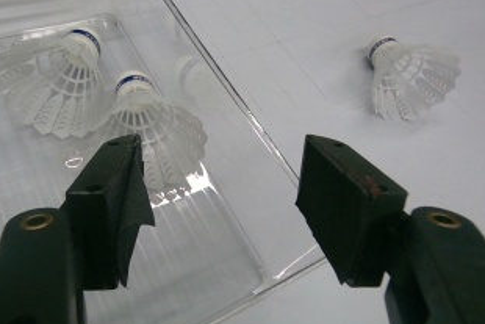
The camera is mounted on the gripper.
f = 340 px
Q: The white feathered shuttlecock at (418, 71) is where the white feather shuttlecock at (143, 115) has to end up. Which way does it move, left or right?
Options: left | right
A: right
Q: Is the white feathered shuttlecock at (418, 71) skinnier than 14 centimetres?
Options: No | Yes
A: Yes
